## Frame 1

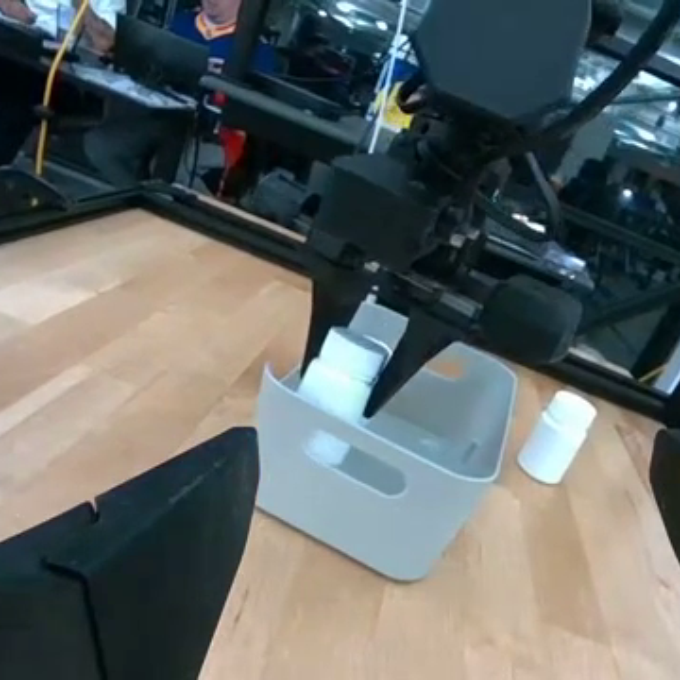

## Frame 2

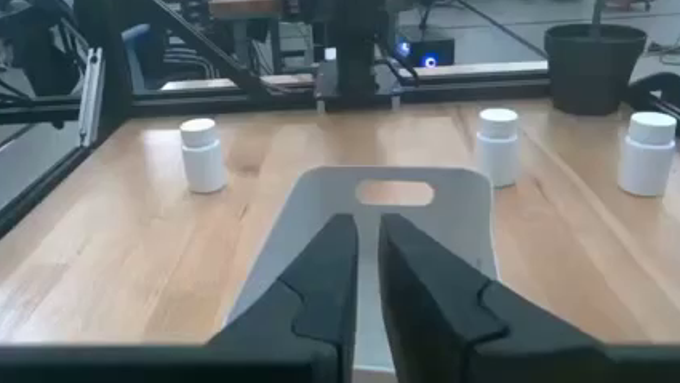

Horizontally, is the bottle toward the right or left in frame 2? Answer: left
